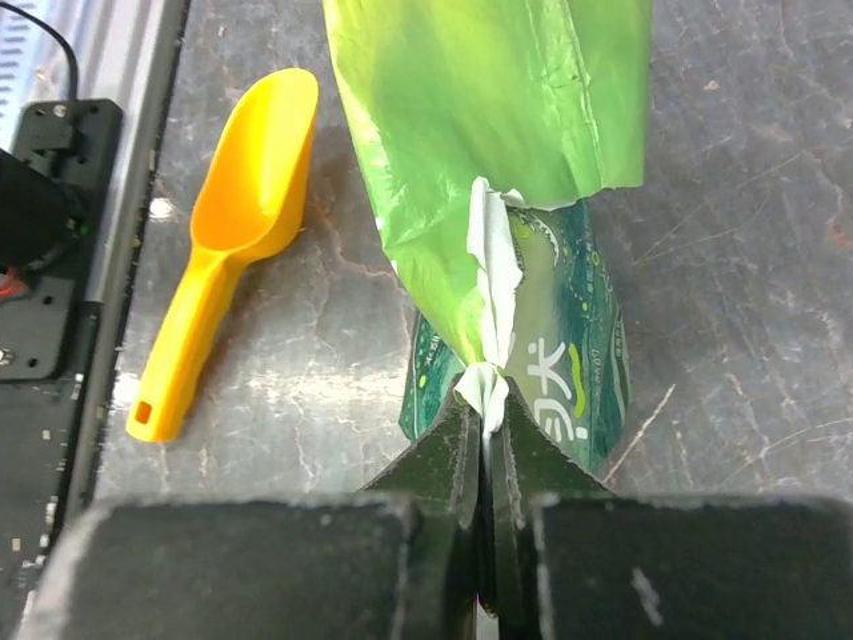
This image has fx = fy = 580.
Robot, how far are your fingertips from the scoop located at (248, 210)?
Around 0.254 m
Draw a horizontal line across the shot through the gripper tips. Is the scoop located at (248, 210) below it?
No
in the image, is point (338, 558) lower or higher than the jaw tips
Lower
